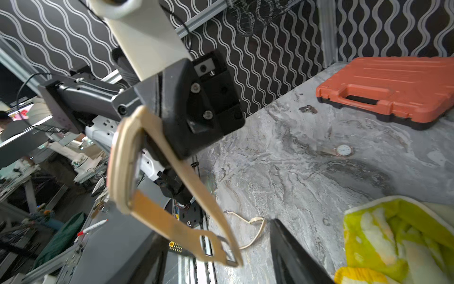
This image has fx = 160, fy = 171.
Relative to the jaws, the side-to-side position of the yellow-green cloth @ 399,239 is 11 in to the right.
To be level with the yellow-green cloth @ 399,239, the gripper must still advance 4 in.
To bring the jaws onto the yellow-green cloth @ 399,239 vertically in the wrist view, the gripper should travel 6 in down.
